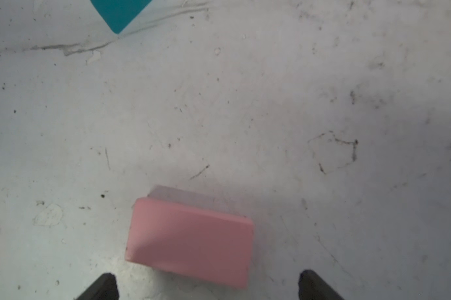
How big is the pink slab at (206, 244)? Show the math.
Real size ≈ 5.9 cm
Edges: (130, 229), (251, 254)
Size in the image = √((251 − 130)² + (254 − 229)²) = 124 px
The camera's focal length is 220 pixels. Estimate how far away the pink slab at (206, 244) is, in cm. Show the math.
Depth = focal length × real size / size in the image = 220 × 5.9 / 124 = 10.5 cm
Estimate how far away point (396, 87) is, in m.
0.12
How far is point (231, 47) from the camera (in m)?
0.13
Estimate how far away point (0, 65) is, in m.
0.14
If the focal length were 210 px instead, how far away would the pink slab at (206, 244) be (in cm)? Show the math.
Depth = focal length × real size / size in the image = 210 × 5.9 / 124 = 10.0 cm
